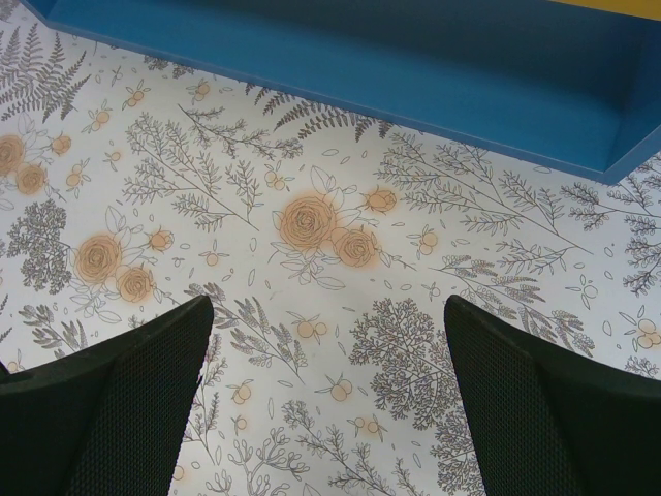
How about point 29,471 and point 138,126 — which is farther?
point 138,126

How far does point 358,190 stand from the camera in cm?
30.0

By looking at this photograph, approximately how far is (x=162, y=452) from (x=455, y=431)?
0.200 metres

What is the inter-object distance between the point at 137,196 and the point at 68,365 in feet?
0.901

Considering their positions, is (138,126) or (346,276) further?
(138,126)

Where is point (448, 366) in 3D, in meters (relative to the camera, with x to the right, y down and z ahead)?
(0.076, 0.074, 0.262)

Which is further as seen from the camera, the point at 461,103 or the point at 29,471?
the point at 461,103

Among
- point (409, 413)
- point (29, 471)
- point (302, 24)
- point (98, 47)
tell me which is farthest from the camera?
point (98, 47)

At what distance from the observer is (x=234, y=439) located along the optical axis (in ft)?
0.894

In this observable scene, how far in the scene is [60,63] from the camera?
0.376 metres

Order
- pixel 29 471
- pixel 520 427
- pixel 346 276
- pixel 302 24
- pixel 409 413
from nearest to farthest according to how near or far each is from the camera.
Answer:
pixel 29 471
pixel 520 427
pixel 409 413
pixel 346 276
pixel 302 24

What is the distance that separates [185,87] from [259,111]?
7.5 centimetres

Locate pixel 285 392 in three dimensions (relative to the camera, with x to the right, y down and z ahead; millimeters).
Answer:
(-31, 95, 275)

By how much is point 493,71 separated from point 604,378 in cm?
27.5

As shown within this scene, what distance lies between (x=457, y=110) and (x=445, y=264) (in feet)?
0.366

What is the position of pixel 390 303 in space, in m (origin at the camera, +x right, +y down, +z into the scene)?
(0.041, 0.035, 0.277)

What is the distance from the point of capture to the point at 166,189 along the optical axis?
0.326m

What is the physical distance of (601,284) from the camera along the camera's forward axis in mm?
258

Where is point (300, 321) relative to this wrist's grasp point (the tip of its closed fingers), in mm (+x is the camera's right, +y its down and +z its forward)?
(-20, 29, 135)

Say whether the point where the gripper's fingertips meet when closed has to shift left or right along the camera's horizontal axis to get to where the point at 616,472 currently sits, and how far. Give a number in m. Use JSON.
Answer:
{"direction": "right", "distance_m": 0.045}

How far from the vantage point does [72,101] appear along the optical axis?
36.3 centimetres

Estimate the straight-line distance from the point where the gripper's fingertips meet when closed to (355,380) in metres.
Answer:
0.138

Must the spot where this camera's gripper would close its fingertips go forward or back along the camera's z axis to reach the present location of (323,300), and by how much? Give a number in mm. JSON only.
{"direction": "forward", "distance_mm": 136}

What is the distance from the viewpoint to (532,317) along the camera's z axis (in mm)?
261

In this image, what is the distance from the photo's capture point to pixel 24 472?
6.2cm

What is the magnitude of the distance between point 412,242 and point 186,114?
0.712 ft

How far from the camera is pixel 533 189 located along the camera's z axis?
279 mm
